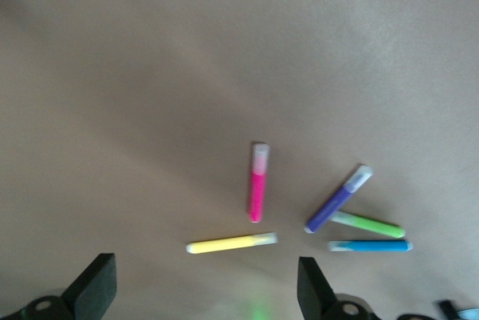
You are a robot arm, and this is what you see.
### Suppose a haze effect is added that grows stronger toward the bottom of the picture; which of the blue marker at pixel (359,246) or the pink marker at pixel (260,150) looks hazier?
the blue marker

### Panning a tight window horizontally from the pink marker at pixel (260,150) toward the blue marker at pixel (359,246): is that a pan to the left or right?
right

### For a person facing the camera, which one is on their left, the pink marker at pixel (260,150) or the blue marker at pixel (359,246)?
the blue marker

### When handing tools across in bottom-to-top image order, which of the pink marker at pixel (260,150) or the blue marker at pixel (359,246) passes over first?
the blue marker

